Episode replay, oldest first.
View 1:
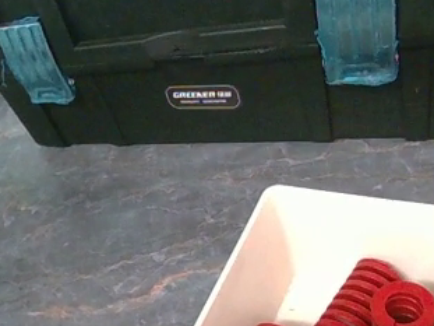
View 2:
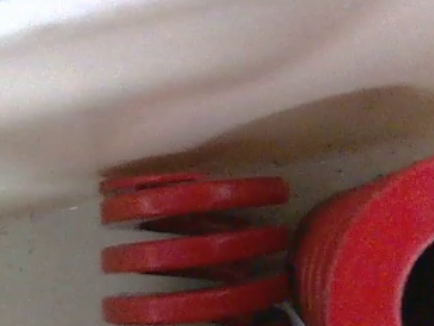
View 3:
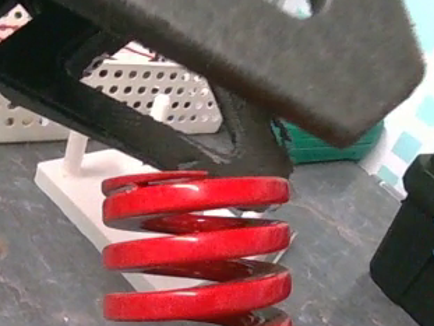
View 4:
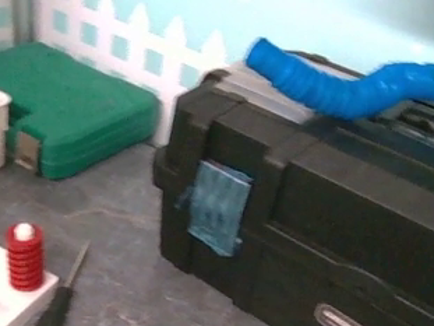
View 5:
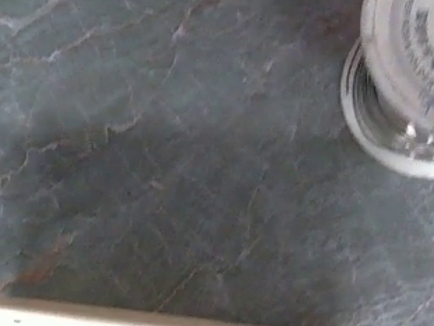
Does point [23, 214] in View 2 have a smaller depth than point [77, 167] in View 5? yes
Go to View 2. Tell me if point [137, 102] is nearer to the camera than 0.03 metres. no
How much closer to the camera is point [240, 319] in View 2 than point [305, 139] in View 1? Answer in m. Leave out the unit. 0.356
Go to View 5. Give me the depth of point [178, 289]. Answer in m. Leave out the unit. 0.200
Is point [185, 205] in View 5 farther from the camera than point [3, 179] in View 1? no
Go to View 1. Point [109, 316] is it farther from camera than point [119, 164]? no
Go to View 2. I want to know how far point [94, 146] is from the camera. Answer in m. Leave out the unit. 0.066
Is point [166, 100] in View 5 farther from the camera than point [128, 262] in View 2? yes
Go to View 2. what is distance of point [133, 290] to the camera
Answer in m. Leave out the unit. 0.097
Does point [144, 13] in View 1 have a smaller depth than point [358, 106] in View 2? no
